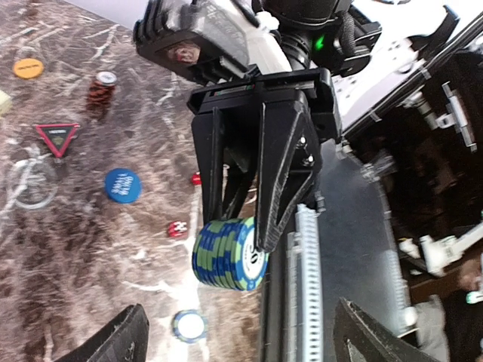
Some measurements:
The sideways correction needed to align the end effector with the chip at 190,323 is 2 in to the left.
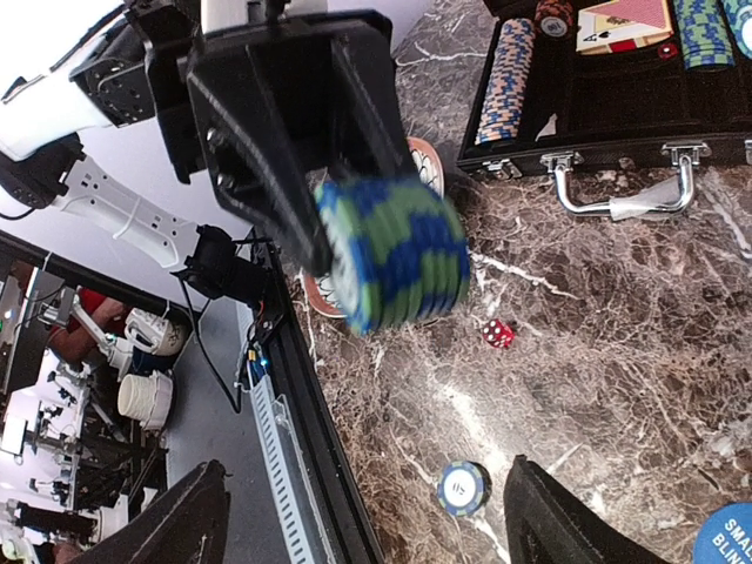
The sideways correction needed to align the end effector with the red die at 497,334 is 4 in to the right.
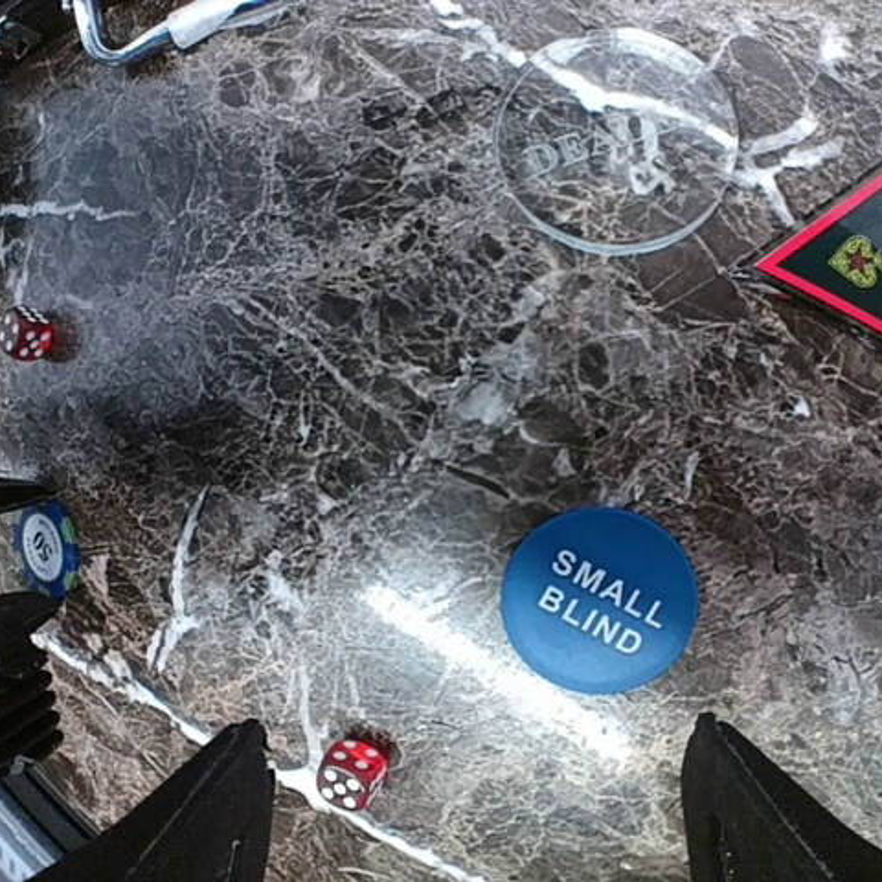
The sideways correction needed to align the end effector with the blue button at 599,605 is 1 in to the right.
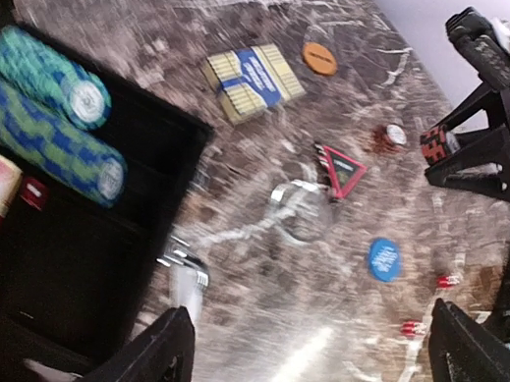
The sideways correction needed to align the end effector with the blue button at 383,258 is 3 in to the right.
